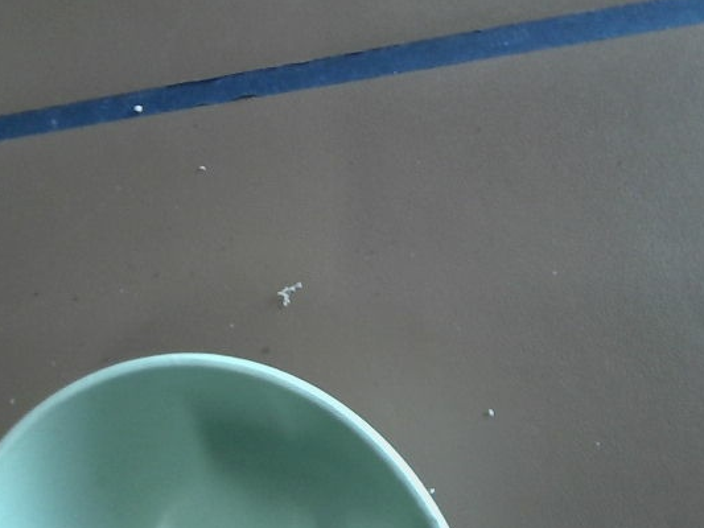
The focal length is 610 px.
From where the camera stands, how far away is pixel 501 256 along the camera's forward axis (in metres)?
0.186

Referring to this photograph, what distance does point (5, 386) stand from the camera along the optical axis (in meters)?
0.217

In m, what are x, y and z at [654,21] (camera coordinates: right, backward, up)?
(0.092, -0.186, 0.073)

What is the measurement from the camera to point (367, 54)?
205 millimetres

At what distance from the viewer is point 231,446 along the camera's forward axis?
17.5 cm

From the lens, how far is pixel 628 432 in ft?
0.560

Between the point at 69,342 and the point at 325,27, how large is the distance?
141mm

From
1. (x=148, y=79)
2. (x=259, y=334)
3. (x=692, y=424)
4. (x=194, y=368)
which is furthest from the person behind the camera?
(x=148, y=79)

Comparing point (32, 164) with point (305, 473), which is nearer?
point (305, 473)

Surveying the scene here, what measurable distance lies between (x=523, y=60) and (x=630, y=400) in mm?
108

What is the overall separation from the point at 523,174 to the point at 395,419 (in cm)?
8.5

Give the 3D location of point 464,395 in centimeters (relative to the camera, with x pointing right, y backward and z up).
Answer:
(3.4, -18.2, -3.9)

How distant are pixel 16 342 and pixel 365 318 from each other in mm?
128

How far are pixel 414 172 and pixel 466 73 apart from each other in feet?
0.118

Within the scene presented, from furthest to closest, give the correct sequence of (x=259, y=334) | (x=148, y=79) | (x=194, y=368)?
1. (x=148, y=79)
2. (x=259, y=334)
3. (x=194, y=368)

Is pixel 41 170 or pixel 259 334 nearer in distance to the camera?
pixel 259 334

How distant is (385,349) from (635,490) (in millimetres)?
81

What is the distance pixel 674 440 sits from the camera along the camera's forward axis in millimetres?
168

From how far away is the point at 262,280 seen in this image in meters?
0.202

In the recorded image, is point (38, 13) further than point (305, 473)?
Yes

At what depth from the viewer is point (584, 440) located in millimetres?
173

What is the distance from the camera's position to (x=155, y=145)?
0.218 metres

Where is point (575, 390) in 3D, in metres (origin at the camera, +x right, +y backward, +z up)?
(0.065, -0.176, -0.036)
